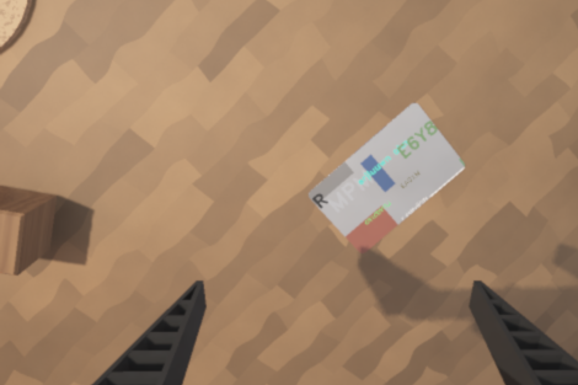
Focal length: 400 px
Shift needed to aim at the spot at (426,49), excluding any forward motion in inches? Lining up the fingers on the spot at (426,49) means moving them 2.3 inches right and 2.7 inches up.
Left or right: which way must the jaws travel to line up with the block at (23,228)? To grasp the block at (23,228), the jaws have to slide left.
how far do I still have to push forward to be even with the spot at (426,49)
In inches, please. For the fingertips to be even with the spot at (426,49), the arm must advance 4.9 inches.
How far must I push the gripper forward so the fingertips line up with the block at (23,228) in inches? Measured along the approach axis, the fingertips are short of the block at (23,228) by 2.1 inches.
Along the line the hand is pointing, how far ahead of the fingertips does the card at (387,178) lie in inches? Moving straight along its axis, the tool tip reaches the level of the card at (387,178) after 4.1 inches.
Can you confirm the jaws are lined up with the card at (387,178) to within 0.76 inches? no
